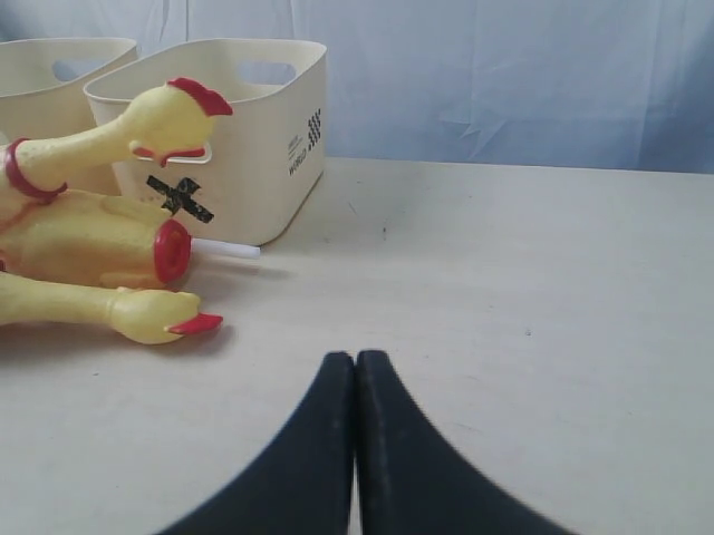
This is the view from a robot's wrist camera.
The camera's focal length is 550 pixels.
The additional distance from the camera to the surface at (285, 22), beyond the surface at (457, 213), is 8 in.
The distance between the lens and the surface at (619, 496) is 12 in.
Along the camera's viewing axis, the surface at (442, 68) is 29 in out.
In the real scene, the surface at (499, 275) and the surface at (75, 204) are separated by 14 in, point to point.
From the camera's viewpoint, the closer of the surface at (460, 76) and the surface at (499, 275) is the surface at (499, 275).
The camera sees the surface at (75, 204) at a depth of 17 in.
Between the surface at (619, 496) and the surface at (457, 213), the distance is 13 in.
